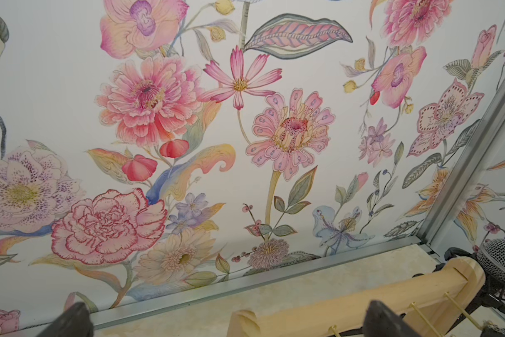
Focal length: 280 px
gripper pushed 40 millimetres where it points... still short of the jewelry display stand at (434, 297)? Yes
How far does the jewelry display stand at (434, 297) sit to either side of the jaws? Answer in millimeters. right: 175
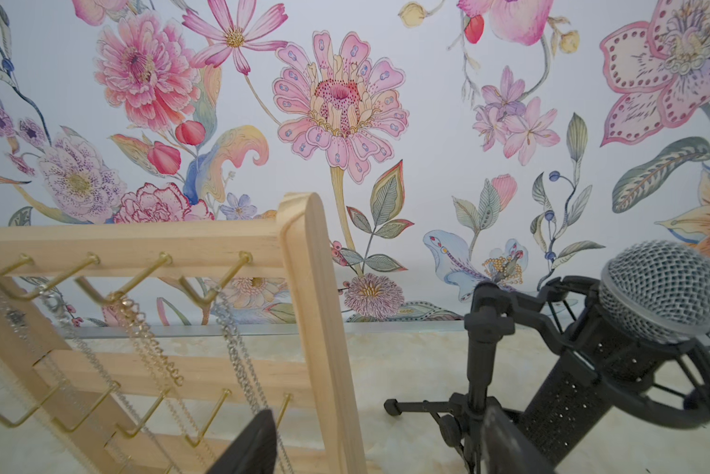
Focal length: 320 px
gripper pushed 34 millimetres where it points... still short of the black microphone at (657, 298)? Yes
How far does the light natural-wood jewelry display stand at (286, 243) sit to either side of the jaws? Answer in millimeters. left: 37
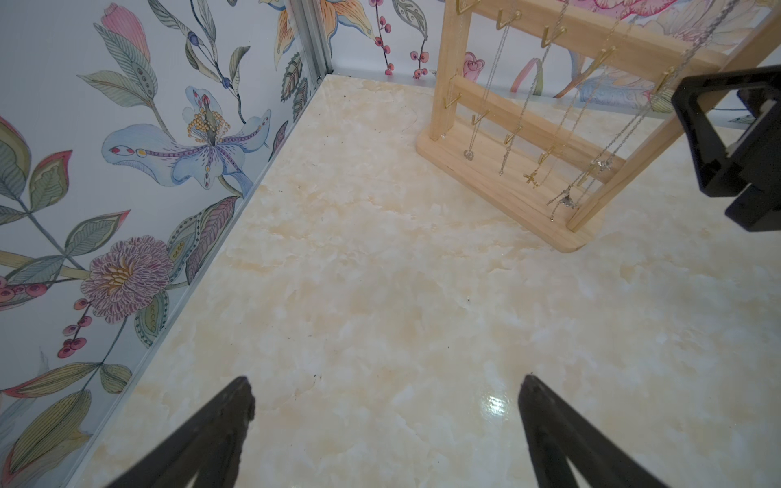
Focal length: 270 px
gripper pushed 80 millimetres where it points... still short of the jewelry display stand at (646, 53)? Yes
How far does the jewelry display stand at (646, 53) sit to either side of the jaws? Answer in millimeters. right: 177
